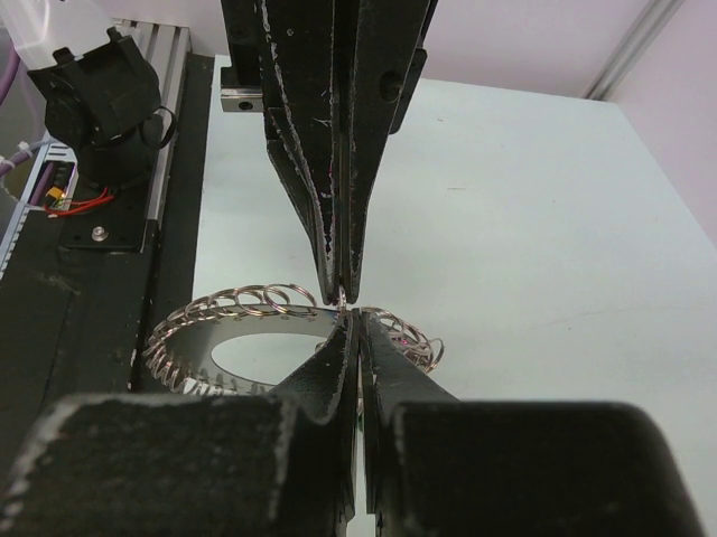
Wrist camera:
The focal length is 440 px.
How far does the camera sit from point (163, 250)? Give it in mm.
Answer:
438
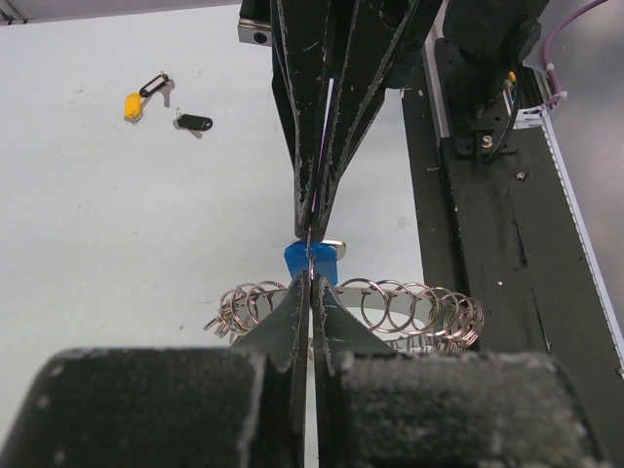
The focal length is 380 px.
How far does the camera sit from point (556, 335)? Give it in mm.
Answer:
342
